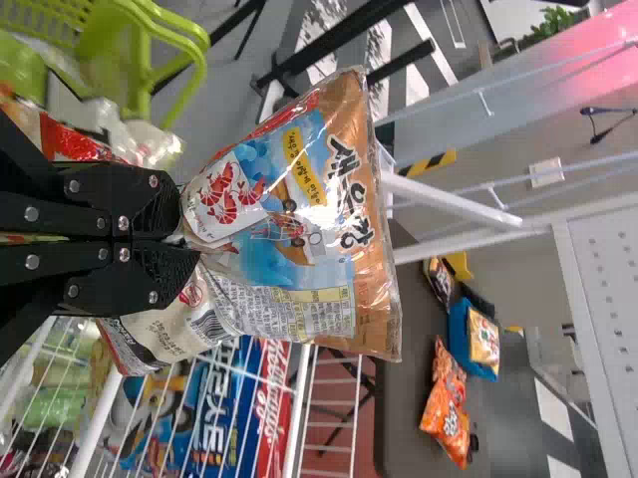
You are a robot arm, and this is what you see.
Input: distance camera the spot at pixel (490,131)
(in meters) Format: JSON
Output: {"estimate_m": 1.86}
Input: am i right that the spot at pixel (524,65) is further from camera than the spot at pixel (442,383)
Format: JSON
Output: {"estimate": true}
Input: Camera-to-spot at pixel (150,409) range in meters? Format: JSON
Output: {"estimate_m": 0.50}
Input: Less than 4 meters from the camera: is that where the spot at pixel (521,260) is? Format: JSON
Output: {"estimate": true}
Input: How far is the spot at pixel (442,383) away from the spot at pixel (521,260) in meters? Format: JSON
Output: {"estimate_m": 0.68}
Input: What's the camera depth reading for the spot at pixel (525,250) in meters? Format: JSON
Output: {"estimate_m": 1.53}
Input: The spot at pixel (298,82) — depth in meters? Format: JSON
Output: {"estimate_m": 2.42}
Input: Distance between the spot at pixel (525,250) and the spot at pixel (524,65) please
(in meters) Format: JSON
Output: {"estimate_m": 0.98}
